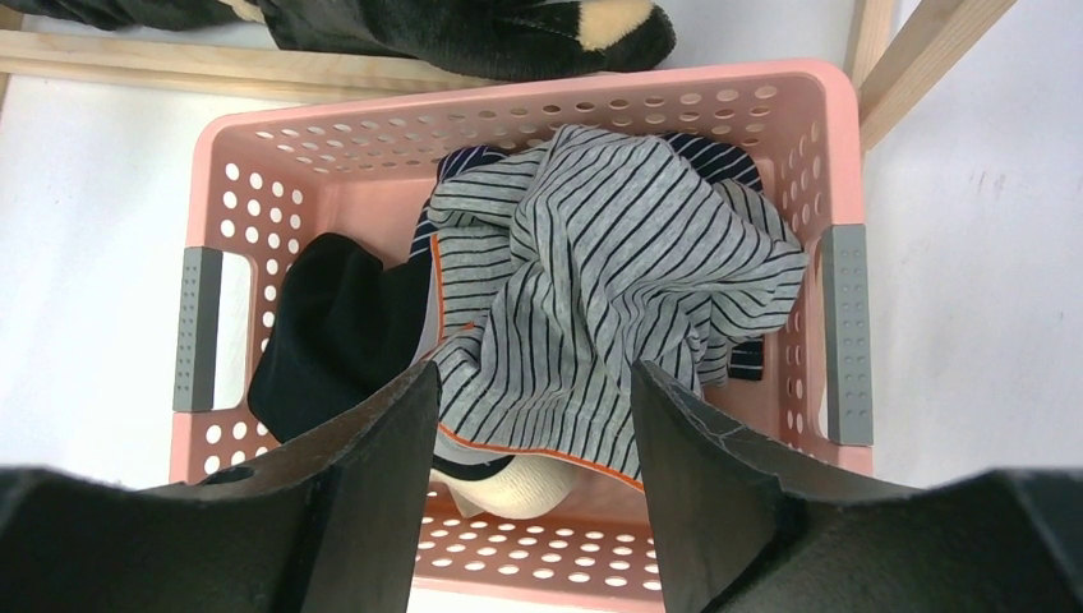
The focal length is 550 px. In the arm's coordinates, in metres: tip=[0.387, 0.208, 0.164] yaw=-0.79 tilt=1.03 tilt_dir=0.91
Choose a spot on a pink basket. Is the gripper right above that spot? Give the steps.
Pink basket: pixel (309, 171)
Spot straight below the gripper: (568, 373)
Offset right in the picture ≈ -0.163 m
Offset up in the picture ≈ 0.118 m
Picture right, in the arm's axes = (cos(yaw), sin(yaw)) = (cos(-0.79), sin(-0.79)) = (0.704, -0.710)
Picture up, in the arm's axes = (-sin(yaw), cos(yaw)) = (0.710, 0.704)
Move = offset right × picture right + offset up × picture up = -0.163 × (0.704, -0.710) + 0.118 × (0.710, 0.704) = (-0.031, 0.199) m
Target = tip + move = (0.387, 0.208) + (-0.031, 0.199) = (0.356, 0.407) m
Length of the move = √((-0.031)² + 0.199²) = 0.201 m
Lined up (within 0.02 m)? 0.201 ≥ 0.02, so no
